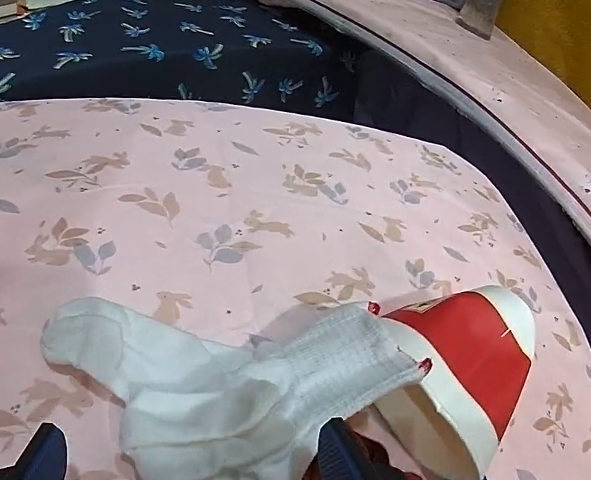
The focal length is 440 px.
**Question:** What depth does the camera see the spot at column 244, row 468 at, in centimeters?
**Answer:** 12.6 centimeters.

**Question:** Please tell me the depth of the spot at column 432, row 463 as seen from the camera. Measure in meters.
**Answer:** 0.176 meters.

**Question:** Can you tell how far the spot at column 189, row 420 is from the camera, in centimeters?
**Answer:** 13.9 centimeters.

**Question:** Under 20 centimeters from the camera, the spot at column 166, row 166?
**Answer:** No.

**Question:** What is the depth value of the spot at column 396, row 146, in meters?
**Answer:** 0.390 meters.

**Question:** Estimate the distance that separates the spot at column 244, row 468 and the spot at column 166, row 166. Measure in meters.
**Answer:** 0.200 meters.

